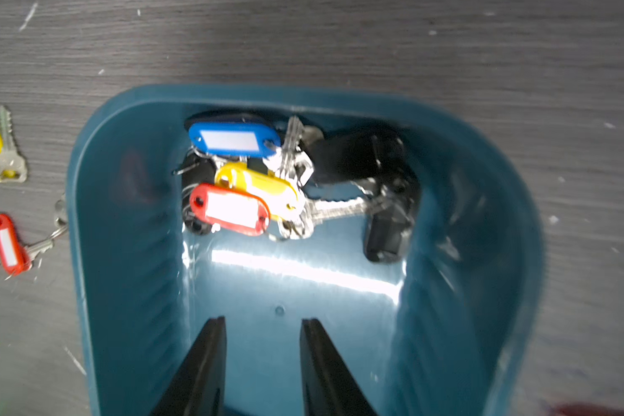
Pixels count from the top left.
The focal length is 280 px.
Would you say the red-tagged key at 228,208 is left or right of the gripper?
Easy: left.
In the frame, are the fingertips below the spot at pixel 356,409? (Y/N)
N.
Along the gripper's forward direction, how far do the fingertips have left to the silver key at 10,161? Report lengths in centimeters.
It's 13.4 cm.
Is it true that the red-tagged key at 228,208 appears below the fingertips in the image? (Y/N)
N.
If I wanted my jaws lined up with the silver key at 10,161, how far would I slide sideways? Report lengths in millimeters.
Approximately 204 mm left.
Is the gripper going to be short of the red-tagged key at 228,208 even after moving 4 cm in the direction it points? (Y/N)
Y.
